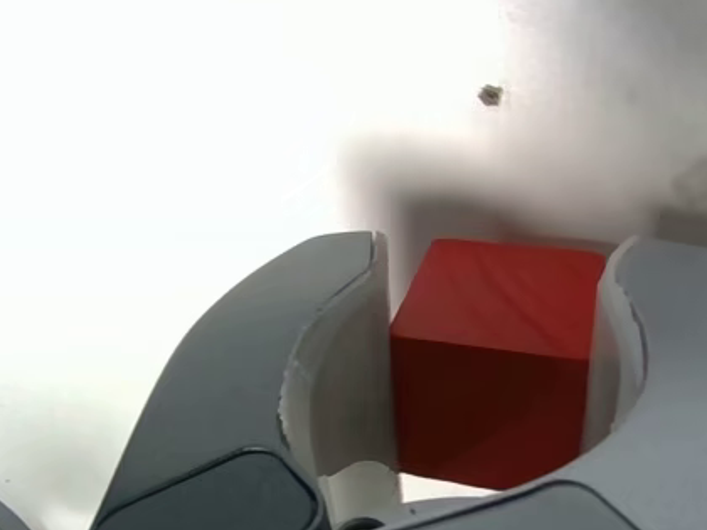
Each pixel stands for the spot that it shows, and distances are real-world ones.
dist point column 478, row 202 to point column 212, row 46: 8 cm.
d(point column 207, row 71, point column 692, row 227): 13 cm.
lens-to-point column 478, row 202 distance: 17 cm.
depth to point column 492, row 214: 17 cm.
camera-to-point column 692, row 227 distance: 15 cm.
